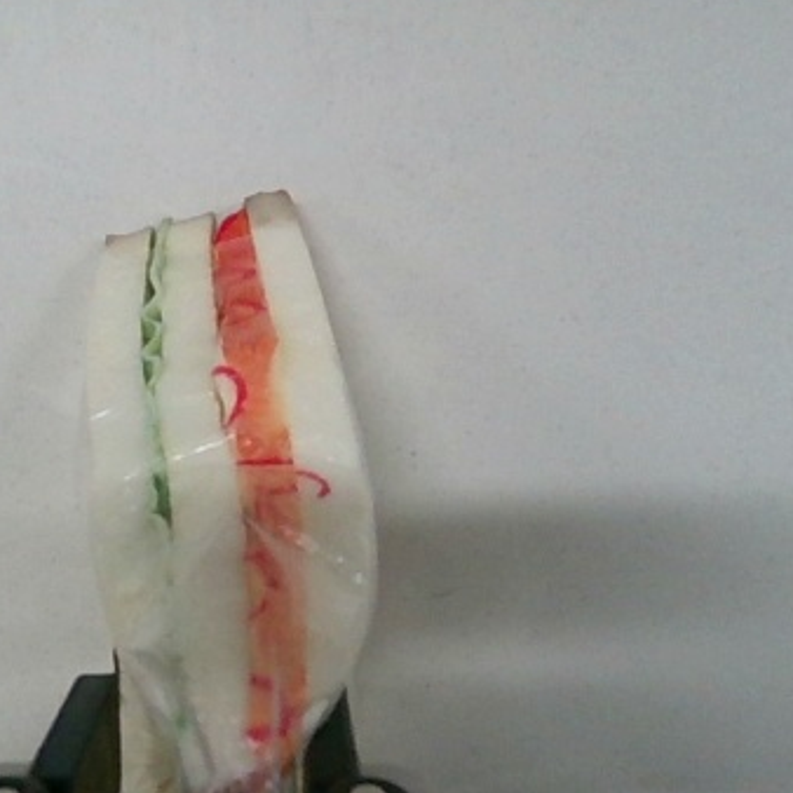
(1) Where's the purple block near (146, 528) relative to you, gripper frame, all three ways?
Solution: This photo doesn't show any purple block.
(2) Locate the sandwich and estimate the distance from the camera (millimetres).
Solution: (231, 493), 149 millimetres
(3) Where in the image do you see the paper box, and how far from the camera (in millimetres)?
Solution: The camera can't see the paper box from here.
